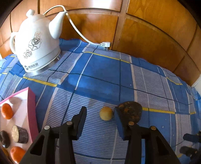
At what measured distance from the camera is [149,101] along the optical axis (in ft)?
0.53

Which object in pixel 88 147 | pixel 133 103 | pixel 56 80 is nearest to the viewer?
pixel 88 147

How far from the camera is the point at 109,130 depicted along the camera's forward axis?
0.12 m

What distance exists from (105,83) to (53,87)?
0.379ft

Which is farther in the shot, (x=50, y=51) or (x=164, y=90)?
(x=164, y=90)

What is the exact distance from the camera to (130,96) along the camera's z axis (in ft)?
0.54

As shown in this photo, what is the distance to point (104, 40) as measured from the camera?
0.882 ft

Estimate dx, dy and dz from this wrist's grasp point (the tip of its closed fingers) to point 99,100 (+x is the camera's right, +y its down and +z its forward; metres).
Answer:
(-0.002, -0.011, 0.015)

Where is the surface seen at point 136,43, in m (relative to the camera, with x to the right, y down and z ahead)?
(0.145, -0.180, 0.247)

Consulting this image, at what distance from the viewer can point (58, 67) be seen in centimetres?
18.7

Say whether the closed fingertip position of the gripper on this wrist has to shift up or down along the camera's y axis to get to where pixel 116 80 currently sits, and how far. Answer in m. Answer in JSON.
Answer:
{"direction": "up", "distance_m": 0.053}

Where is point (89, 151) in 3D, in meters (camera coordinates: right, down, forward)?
(-0.016, 0.100, 0.091)

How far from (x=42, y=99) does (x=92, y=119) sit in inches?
4.34

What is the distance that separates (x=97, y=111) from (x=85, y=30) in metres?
0.29

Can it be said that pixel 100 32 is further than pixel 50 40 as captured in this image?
Yes

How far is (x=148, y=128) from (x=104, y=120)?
0.229 ft

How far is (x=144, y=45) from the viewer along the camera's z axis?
9.58 inches

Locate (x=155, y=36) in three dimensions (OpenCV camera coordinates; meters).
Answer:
(0.221, -0.205, 0.194)

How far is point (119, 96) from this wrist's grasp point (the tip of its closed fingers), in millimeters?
52

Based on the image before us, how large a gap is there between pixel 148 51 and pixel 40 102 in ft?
1.33

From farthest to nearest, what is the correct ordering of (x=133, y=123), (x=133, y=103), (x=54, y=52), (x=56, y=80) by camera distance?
(x=54, y=52)
(x=56, y=80)
(x=133, y=103)
(x=133, y=123)

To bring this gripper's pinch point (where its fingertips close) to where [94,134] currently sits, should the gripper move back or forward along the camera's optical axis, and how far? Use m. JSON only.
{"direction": "back", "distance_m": 0.020}

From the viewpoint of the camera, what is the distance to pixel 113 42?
27.3cm

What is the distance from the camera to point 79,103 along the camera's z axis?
0.14 meters

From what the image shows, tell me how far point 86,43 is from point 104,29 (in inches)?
3.73

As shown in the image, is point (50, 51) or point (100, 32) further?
point (100, 32)

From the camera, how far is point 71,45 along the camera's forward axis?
26.8 centimetres
